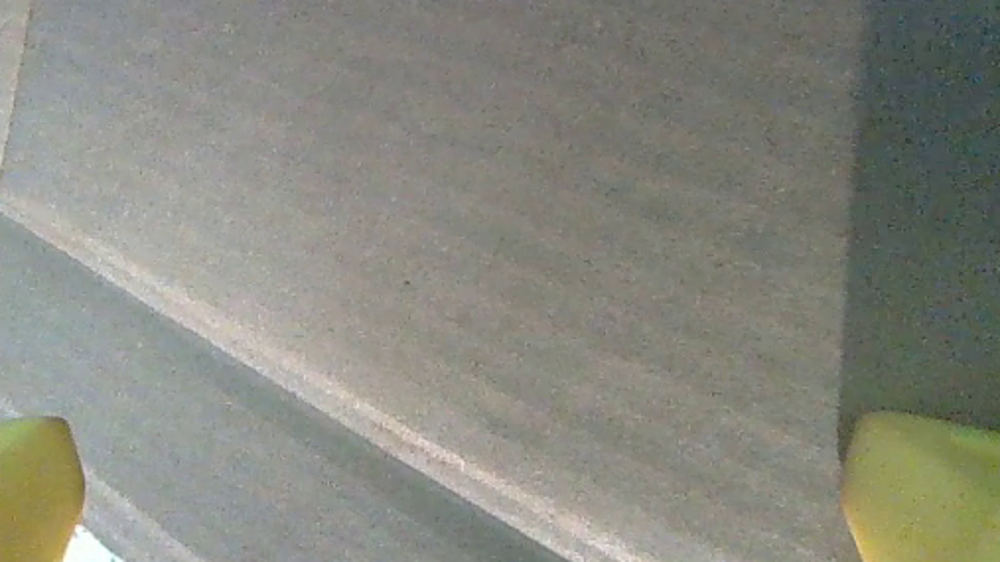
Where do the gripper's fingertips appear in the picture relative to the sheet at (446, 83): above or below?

Below.

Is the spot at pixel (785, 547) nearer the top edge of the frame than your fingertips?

No.

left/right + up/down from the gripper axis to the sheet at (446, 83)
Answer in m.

0.002 meters left, 0.030 meters up.

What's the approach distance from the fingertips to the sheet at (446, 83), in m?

0.048 meters.

